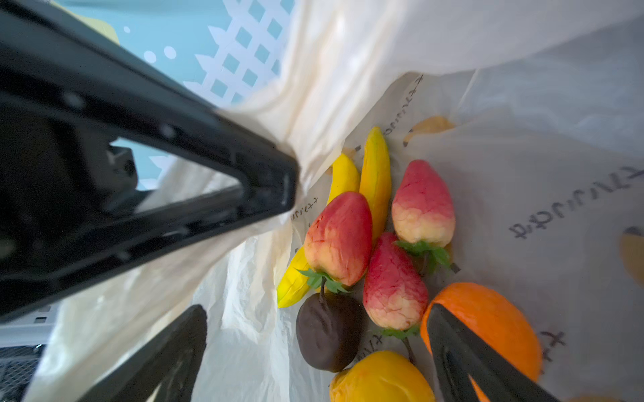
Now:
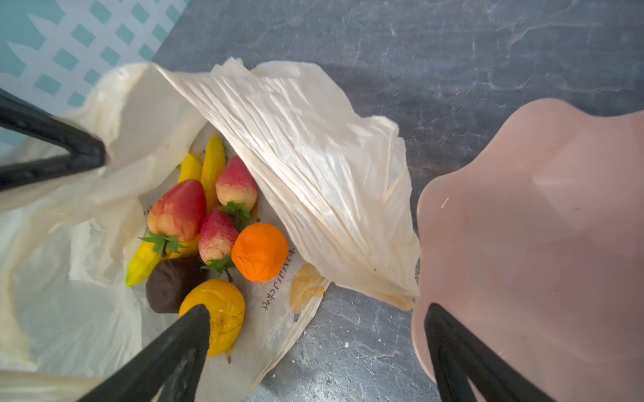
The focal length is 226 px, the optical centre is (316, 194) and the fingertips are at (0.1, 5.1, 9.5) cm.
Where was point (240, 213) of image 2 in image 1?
[430, 256]
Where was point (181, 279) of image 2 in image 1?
[340, 333]
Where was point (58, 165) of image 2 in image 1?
[227, 211]
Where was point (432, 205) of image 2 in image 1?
out of view
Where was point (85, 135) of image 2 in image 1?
[270, 148]
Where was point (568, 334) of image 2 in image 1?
out of view
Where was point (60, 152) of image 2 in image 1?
[227, 184]
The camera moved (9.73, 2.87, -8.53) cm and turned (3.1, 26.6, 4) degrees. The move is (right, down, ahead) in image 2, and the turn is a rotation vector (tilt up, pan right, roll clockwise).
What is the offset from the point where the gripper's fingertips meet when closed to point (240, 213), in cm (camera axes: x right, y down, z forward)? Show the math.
Same point in image 1: (430, 256)
Lens distortion: small
Corrected for the turn = (430, 256) rotated by (-3.1, -26.6, -4) degrees = (321, 258)
Shift in x = 321 - 240 = 81 px
Pixels from centre = 321 - 316 = 5 px
Depth = (focal length * move right - pixels from centre * move ahead) / shift = (226 * 9.73 - 5 * (-8.53)) / 81 = (2198.98 - (-42.65)) / 81 = 2241.63 / 81 = 27.7 cm
Right of the camera: about -9.3 cm
Down from the camera: about 2.1 cm
Offset = (right, down, depth) - fingertips = (-9.3, 2.1, 27.7) - (0.1, 5.1, 9.5) = (-9.4, -3.0, 18.2) cm
Would closing now pinch that exact spot? no
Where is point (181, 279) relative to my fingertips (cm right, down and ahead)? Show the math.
Same point in image 1: (340, 333)
Lens distortion: small
Corrected for the turn = (340, 333) rotated by (-3.1, -26.6, -4) degrees = (242, 360)
Shift in y = 360 - 279 = 81 px
Pixels from centre = 360 - 194 = 166 px
Depth = (focal length * move down - pixels from centre * move ahead) / shift = (226 * 2.87 - 166 * (-8.53)) / 81 = (648.62 - (-1415.98)) / 81 = 2064.6 / 81 = 25.5 cm
Right of the camera: about -15.2 cm
Down from the camera: about 9.0 cm
Offset = (right, down, depth) - fingertips = (-15.2, 9.0, 25.5) - (0.1, 5.1, 9.5) = (-15.3, 3.9, 16.0) cm
Would closing now pinch that exact spot? no
